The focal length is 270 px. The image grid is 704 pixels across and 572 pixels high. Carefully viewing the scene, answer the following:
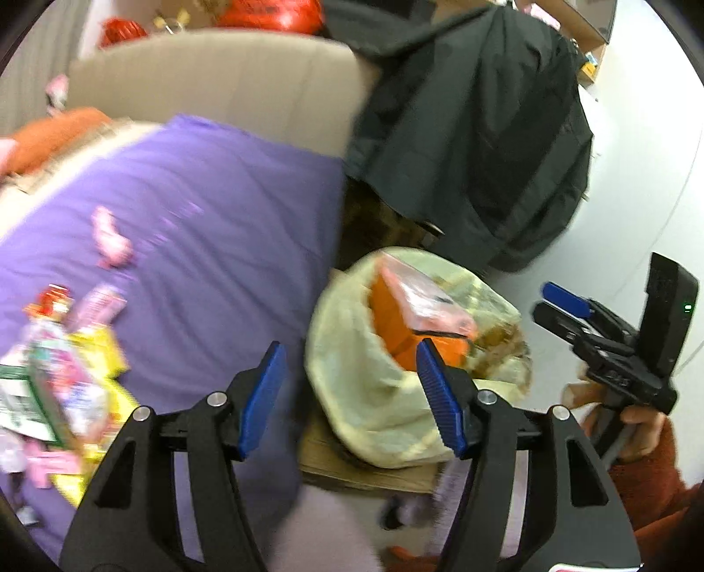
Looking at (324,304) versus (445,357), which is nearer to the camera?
(445,357)

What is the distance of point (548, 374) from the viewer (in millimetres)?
809

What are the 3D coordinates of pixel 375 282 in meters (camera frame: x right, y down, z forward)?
(0.027, 0.001, 0.274)

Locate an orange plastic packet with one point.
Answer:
[396, 317]

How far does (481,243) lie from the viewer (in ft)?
1.875

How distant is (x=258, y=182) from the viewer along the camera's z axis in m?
0.457

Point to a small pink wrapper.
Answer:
[110,242]

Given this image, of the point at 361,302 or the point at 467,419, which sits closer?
the point at 467,419

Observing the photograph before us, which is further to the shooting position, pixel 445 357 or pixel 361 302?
pixel 361 302

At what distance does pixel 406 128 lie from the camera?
0.548 metres

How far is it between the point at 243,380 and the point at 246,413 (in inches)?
0.68

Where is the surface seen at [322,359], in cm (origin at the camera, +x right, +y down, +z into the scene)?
(-2.9, 8.3, 28.0)

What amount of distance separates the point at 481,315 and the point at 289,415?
27.4cm

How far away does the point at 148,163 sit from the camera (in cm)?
42.1

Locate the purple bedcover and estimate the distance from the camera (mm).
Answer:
(211, 247), 316 mm

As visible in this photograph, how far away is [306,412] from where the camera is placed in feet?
0.872

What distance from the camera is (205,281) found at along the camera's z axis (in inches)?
10.86

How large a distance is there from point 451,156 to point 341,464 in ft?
2.156

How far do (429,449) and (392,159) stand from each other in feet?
1.928

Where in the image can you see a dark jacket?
(471,132)

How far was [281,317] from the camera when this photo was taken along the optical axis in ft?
0.932

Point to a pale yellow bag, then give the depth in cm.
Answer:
[365, 387], 23.9 cm
